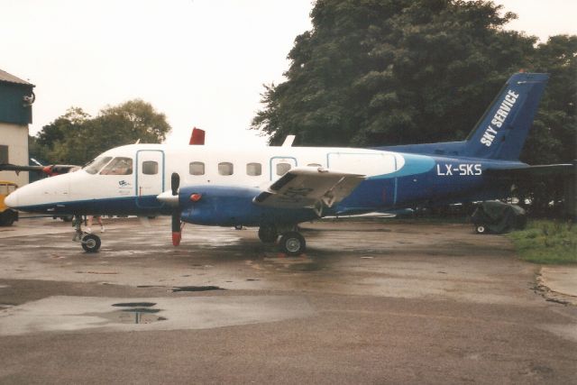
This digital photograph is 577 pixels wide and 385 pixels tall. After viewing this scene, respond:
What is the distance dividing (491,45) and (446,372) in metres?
29.9

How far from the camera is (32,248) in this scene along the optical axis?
1733 centimetres

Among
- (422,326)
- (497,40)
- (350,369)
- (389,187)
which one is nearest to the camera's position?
(350,369)

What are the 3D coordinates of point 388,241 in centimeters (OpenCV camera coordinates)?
(349, 170, 2050)

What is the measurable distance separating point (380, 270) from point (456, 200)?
273 inches

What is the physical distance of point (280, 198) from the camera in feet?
49.3

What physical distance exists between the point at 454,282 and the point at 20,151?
1659 inches

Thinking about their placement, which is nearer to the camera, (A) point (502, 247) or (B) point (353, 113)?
(A) point (502, 247)

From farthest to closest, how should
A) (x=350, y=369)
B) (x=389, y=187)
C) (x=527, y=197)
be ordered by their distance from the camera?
(x=527, y=197) → (x=389, y=187) → (x=350, y=369)

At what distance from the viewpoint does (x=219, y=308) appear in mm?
8258

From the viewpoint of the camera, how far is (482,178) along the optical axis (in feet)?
60.4

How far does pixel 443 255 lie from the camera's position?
15.8m

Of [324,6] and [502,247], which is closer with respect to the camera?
[502,247]

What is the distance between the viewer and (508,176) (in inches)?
725

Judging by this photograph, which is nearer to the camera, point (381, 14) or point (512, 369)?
point (512, 369)

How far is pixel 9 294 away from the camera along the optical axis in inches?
368

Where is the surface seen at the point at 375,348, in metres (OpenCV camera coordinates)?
(0.92, 1.66, 6.21)

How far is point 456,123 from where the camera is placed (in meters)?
32.7

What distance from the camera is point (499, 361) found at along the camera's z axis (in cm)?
574

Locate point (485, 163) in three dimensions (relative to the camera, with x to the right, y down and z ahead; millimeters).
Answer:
(6231, -913, 18516)

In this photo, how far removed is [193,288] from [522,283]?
6.03m

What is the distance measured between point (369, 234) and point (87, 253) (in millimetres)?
11734

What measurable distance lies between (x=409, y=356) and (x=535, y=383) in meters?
1.24
